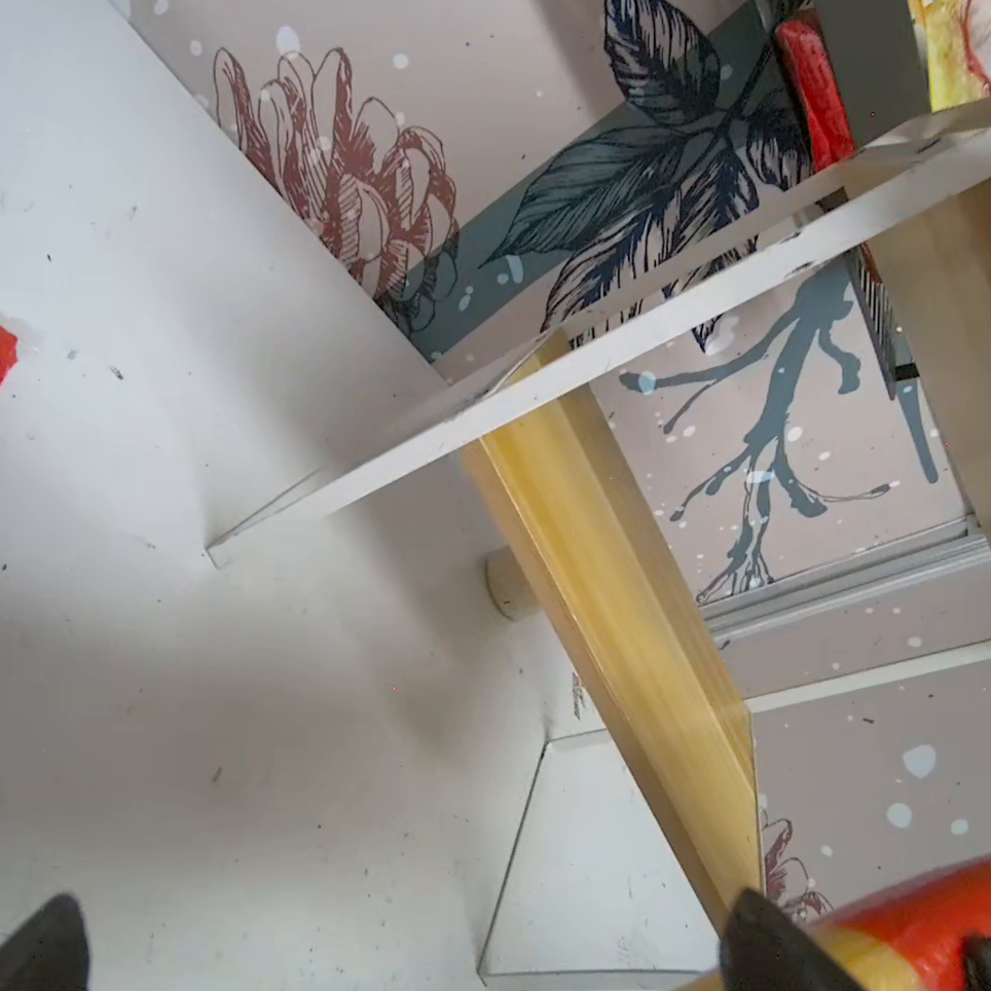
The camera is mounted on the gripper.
Q: Along the approach direction, how far must the gripper still advance to reach the pack near column 916, row 917? Round it. Answer in a sentence.
A: Projected onto the approach axis, the distance from the fingertips to the pack near column 916, row 917 comes to 0.06 m.
Q: From the jaws, how far left or right is the pack near column 916, row 917? Round it. Answer in a sentence.
A: The lateral move that lines the hand up with the pack near column 916, row 917 is 0.14 m to the right.
